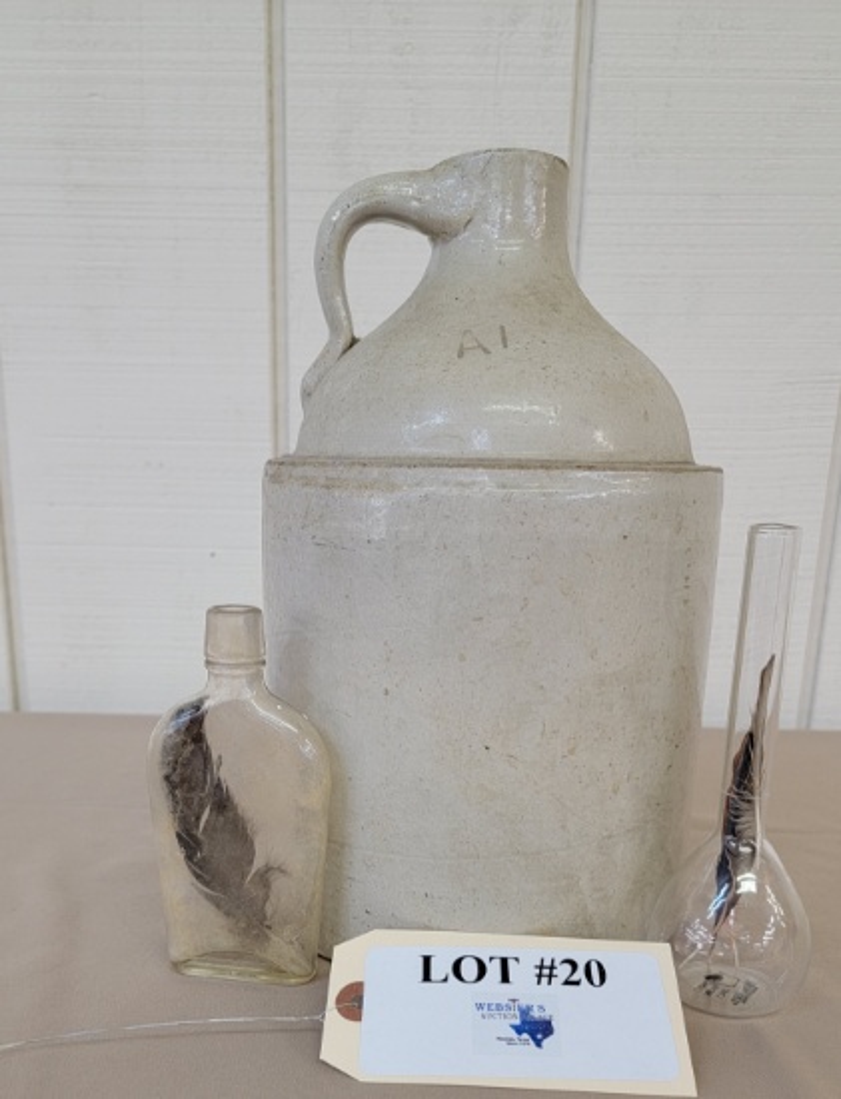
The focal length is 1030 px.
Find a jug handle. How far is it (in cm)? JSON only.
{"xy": [360, 210], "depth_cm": 48.1}
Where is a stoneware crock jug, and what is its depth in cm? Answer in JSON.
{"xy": [492, 576], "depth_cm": 42.7}
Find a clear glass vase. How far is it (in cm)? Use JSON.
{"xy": [736, 860], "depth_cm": 46.0}
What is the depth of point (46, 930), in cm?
50.2
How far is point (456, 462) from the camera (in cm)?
42.8
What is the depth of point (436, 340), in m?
0.45
